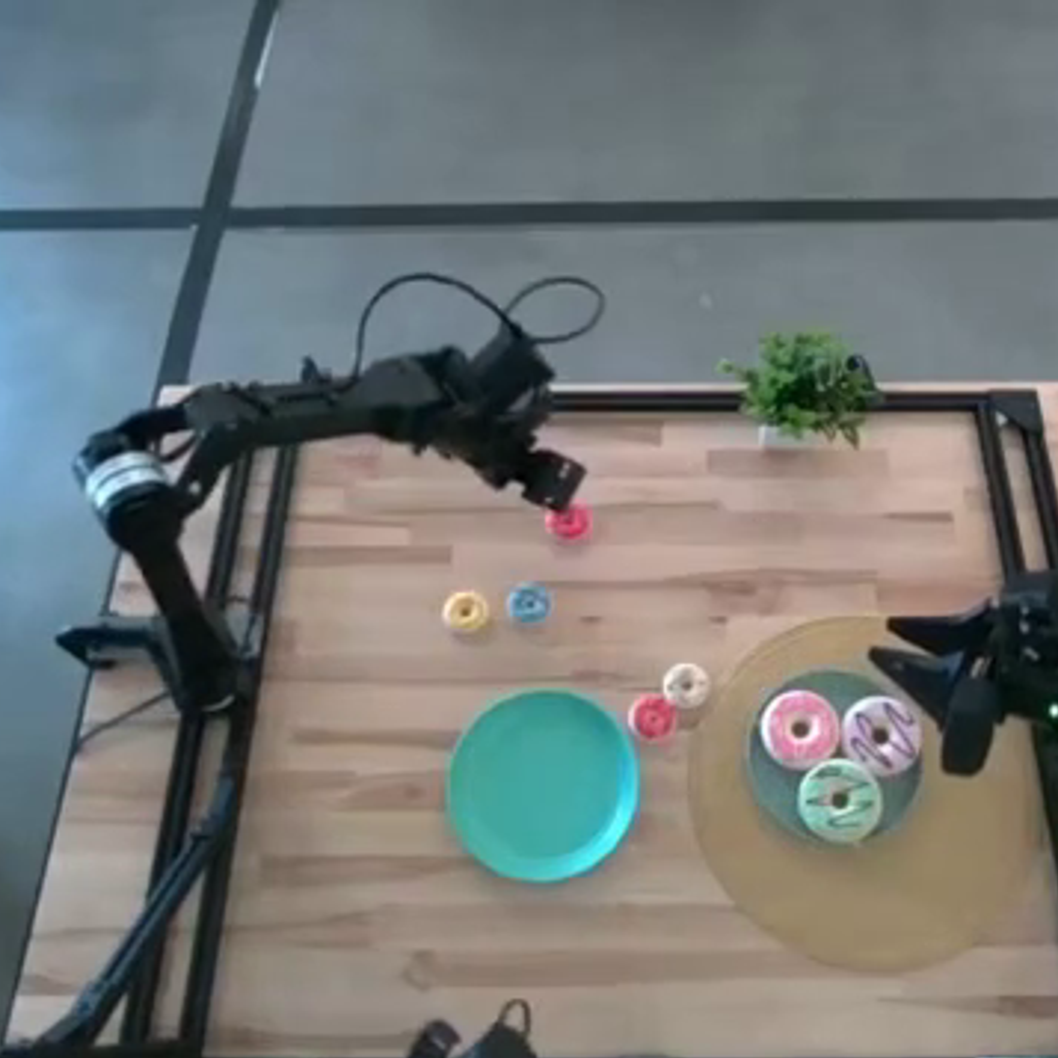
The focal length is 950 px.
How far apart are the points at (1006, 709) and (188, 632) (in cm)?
71.4
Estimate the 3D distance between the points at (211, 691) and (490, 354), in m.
0.443
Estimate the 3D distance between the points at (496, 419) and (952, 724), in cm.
53.0
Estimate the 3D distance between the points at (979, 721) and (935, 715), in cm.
7.3
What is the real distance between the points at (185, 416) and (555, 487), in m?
0.356
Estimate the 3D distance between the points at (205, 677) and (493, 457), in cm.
35.4
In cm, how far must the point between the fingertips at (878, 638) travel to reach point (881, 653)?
3.1
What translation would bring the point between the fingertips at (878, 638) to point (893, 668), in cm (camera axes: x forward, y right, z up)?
-3.3, 0.2, -1.8
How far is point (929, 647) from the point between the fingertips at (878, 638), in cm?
4.4
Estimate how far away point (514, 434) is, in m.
0.975
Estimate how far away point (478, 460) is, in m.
0.951
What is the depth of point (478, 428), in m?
0.920
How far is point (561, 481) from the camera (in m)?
0.954
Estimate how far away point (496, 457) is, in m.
0.959
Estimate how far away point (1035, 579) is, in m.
0.658
